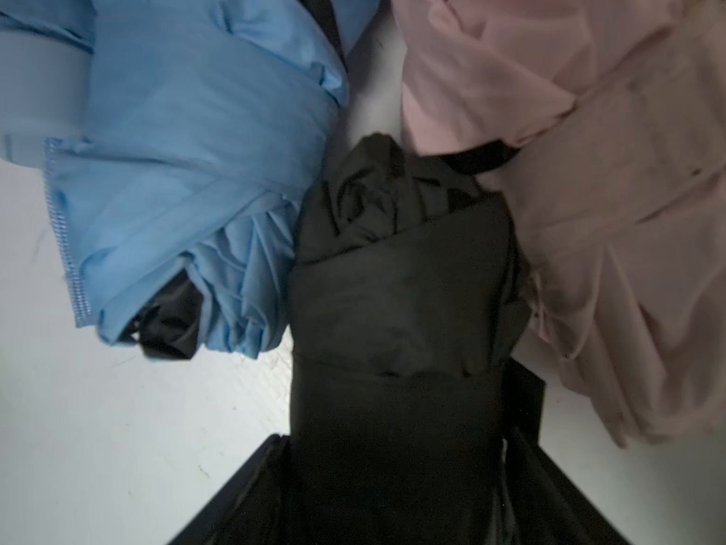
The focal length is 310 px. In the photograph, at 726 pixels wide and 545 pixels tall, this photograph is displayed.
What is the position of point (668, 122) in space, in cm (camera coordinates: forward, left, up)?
(6.2, -6.8, 3.1)

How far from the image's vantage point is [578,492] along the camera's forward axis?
2.55 inches

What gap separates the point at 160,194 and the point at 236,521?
70mm

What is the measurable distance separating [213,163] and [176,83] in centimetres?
1.7

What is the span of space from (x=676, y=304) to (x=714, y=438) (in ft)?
0.335

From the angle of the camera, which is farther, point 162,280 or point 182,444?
point 182,444

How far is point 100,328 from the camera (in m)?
0.085

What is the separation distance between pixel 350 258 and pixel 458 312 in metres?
0.027

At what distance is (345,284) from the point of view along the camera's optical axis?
0.072m

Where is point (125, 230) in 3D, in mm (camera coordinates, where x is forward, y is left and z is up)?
(79, 54, 9)

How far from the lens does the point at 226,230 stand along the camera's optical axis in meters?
0.083

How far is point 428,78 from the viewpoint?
7.8 centimetres

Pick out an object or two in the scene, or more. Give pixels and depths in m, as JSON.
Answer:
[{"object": "pink umbrella", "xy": [603, 212], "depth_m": 0.071}, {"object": "black umbrella", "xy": [398, 283], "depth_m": 0.069}, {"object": "blue umbrella", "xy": [199, 162], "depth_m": 0.078}]

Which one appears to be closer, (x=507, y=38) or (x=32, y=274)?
(x=507, y=38)

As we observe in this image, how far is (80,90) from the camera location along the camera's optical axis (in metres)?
0.090

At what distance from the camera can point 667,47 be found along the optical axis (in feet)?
0.193

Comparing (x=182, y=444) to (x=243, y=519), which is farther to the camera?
(x=182, y=444)

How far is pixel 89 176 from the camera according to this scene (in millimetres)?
78
